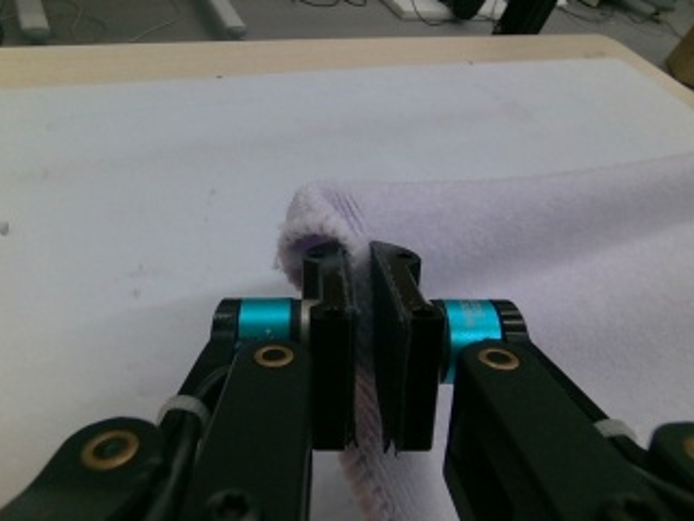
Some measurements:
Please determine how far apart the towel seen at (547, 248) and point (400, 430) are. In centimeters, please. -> 15.7 centimeters
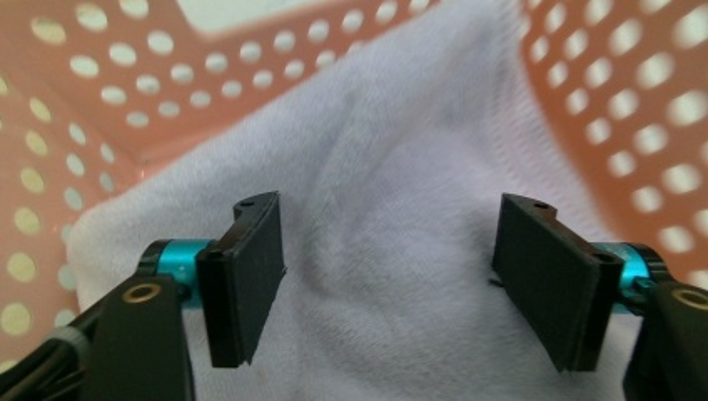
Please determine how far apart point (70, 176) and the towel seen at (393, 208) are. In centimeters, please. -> 13.0 centimeters
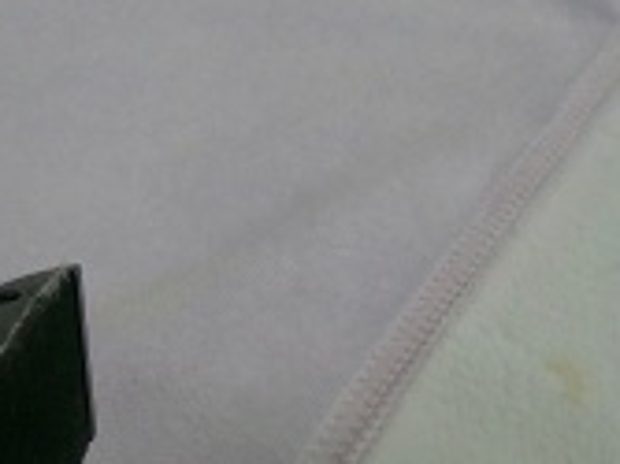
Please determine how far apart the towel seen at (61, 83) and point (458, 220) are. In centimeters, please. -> 10.7 centimeters
